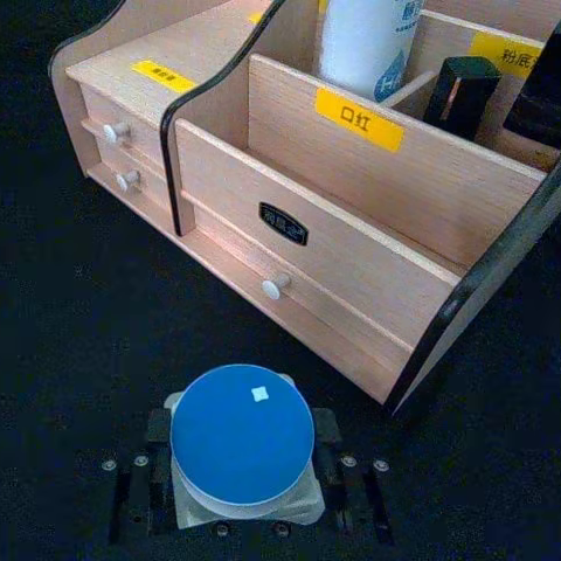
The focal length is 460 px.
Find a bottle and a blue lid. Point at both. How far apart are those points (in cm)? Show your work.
Bottle: pixel (367, 34), depth ≈ 20.9 cm
Blue lid: pixel (242, 427), depth ≈ 14.8 cm
Offset across the image ≈ 17.1 cm
Depth offset = 20.9 - 14.8 = 6.1 cm
Distance = sqrt(offset across the image^2 + depth offset^2) = sqrt(17.1^2 + 6.1^2) = 18.2 cm
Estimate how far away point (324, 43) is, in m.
0.228
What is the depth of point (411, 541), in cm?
11.2
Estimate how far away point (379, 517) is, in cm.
12.3
